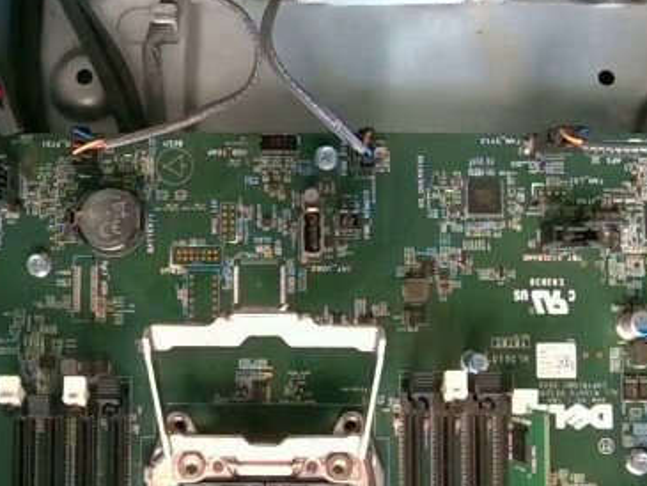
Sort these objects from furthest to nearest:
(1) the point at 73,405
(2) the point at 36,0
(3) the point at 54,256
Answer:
(2) the point at 36,0
(3) the point at 54,256
(1) the point at 73,405

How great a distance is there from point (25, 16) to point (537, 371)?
21.5 centimetres

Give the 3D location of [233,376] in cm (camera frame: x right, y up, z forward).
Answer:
(-2.9, -4.3, 22.3)

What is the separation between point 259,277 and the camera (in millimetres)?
229

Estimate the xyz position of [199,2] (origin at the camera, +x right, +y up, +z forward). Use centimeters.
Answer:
(-4.5, 8.5, 25.6)

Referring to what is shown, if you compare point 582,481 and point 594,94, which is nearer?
point 582,481

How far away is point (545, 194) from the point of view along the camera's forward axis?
0.788ft

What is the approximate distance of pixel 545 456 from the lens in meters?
0.194

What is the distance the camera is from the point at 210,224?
23.0 centimetres

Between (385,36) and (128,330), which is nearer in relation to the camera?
(128,330)

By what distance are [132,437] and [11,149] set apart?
4.07 inches

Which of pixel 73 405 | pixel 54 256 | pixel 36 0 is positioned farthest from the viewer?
pixel 36 0

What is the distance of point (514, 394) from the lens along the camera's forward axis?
8.31 inches

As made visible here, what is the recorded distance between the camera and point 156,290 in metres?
0.226

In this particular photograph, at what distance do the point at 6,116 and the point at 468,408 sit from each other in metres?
0.172

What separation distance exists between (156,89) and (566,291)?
15.7 cm

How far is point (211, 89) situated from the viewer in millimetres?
255

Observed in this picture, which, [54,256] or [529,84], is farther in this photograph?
[529,84]

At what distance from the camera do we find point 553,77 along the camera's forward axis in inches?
10.32

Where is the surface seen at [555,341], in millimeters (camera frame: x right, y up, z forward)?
(75, -32, 233)

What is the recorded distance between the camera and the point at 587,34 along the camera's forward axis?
265 mm

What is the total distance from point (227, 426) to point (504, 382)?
88 millimetres

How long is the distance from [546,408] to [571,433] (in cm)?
1.1
